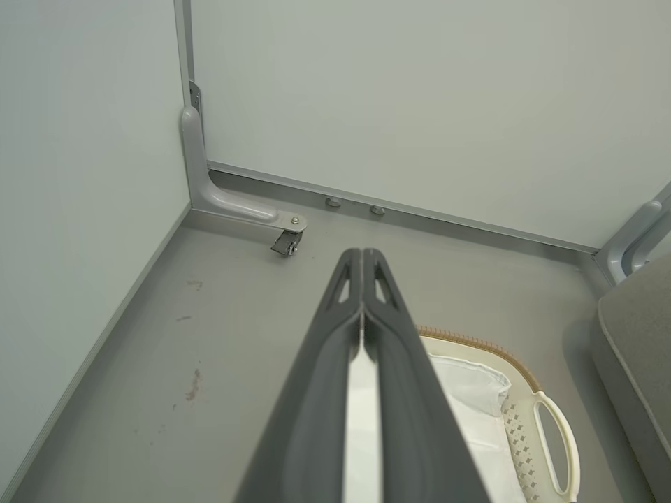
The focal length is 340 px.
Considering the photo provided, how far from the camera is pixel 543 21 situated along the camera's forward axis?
18.75 inches

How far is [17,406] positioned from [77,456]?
150mm

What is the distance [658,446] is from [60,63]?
81.5 cm

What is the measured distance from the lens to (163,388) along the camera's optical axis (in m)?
0.482

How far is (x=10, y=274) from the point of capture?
10.71 inches

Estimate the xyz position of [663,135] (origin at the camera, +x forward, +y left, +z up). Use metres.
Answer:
(0.577, -0.615, 0.218)

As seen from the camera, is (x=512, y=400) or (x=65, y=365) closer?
(x=65, y=365)

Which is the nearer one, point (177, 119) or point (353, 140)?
point (177, 119)

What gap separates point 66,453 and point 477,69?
30.98 inches

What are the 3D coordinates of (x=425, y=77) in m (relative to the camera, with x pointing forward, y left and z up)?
(0.552, -0.152, 0.294)

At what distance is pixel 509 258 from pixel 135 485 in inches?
32.19

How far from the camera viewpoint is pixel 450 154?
2.128 feet

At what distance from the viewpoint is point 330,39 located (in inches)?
20.64

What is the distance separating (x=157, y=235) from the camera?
517mm

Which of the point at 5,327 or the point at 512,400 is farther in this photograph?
the point at 512,400

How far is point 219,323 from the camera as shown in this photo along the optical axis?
1.843ft

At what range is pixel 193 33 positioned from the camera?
1.755ft

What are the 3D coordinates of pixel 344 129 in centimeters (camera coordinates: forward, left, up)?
(63.1, -1.8, 23.0)

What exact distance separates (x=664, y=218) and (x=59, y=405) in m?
1.105

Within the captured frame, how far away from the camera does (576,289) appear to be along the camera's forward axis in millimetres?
780

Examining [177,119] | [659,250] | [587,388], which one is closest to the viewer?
[177,119]

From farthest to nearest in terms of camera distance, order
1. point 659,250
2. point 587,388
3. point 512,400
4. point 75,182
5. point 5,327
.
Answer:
point 659,250 → point 587,388 → point 512,400 → point 75,182 → point 5,327

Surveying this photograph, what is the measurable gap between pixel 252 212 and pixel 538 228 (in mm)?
632
